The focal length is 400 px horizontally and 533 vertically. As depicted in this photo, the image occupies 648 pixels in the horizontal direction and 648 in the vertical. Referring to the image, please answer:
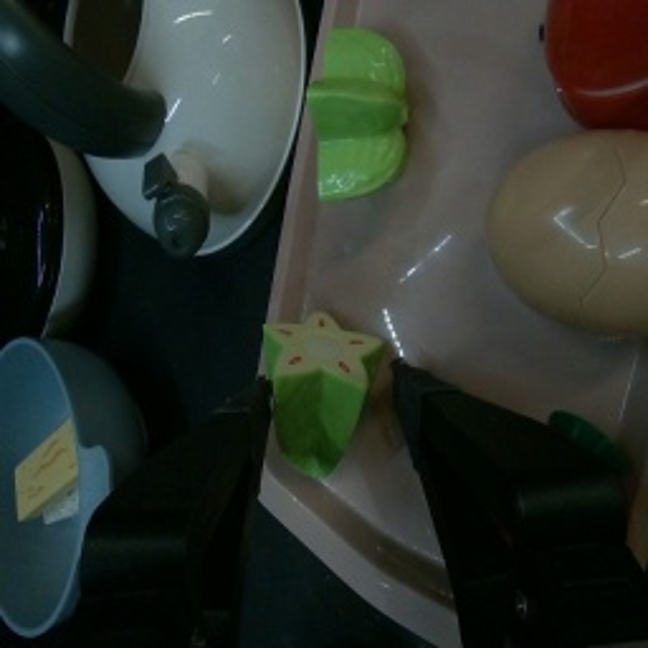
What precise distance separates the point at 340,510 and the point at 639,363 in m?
0.12

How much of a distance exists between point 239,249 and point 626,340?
0.17 meters

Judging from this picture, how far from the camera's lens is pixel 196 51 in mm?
154

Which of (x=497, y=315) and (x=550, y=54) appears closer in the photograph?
(x=550, y=54)

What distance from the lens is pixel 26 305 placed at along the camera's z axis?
247 mm

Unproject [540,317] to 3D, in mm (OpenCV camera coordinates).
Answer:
(80, -3, 141)

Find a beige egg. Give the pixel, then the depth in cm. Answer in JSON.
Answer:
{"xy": [596, 231], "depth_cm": 10.2}

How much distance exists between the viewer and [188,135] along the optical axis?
15.8 centimetres

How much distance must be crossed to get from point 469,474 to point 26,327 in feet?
0.89

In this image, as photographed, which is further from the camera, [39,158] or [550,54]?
[39,158]

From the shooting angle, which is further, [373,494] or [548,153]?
[373,494]

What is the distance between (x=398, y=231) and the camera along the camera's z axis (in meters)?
0.17

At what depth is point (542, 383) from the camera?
0.14 metres

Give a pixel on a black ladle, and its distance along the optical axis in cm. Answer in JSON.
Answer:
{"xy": [79, 99], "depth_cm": 12.4}

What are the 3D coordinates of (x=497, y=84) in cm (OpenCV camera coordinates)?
(7.0, -7.1, 15.1)

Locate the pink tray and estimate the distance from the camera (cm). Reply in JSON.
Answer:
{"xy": [411, 517], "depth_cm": 16.1}

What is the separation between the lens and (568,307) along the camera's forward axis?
0.11 meters

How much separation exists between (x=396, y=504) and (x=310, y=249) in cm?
9.4

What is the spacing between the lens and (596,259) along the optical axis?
4.06 inches

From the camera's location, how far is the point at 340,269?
18.1 cm
